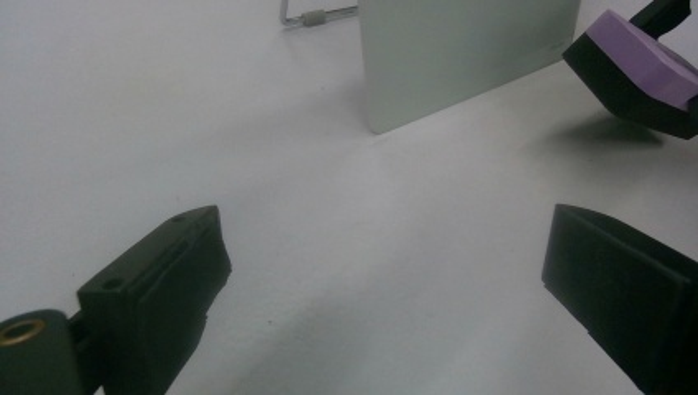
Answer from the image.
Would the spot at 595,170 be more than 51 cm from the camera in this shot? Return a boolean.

false

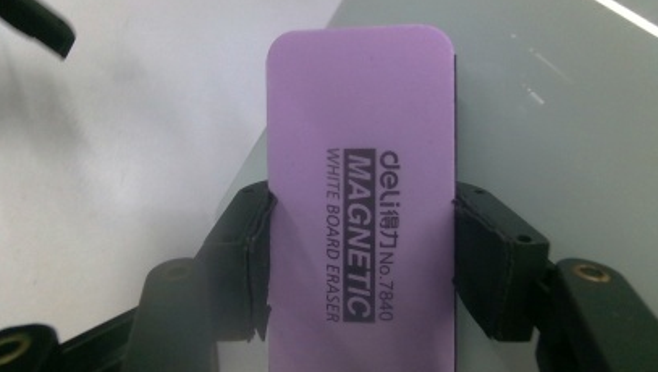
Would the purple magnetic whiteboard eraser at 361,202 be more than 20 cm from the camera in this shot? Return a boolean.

false

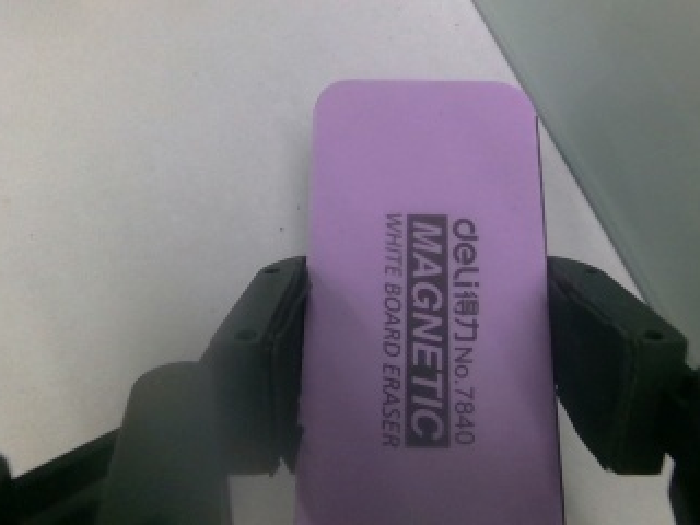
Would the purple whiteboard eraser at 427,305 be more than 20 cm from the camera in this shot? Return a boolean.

false

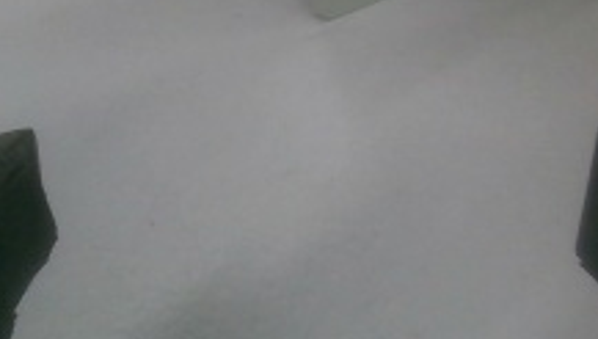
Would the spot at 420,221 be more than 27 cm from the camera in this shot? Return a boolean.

false

